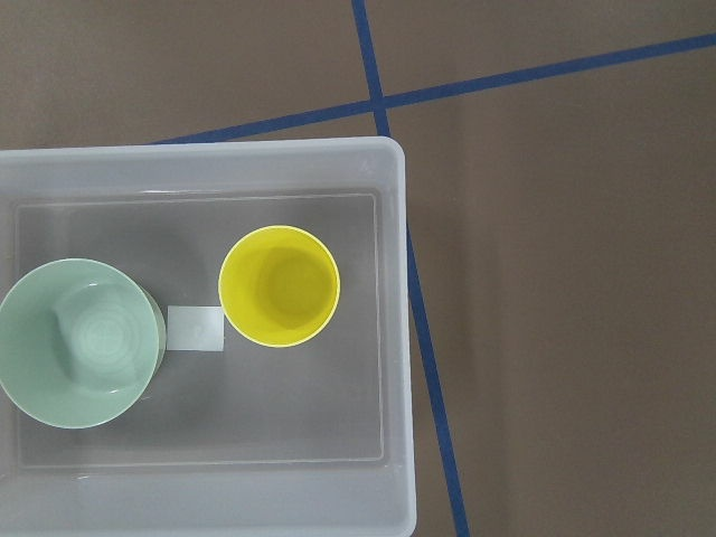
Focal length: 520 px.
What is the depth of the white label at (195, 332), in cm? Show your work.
Real size ~ 3.4 cm
Opposite edges: (195, 307), (195, 350)
Size in pixels = 350 - 307 = 43 px
Distance from the camera = focal length * real size / size in pixels = 520 * 3.4 / 43 = 41.1 cm
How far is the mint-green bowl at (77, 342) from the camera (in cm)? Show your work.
Real size ~ 12.0 cm
Opposite edges: (82, 258), (82, 429)
Size in pixels = 429 - 258 = 171 px
Distance from the camera = focal length * real size / size in pixels = 520 * 12.0 / 171 = 36.5 cm
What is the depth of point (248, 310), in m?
0.36
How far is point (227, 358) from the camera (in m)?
0.41
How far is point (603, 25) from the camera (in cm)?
41.0
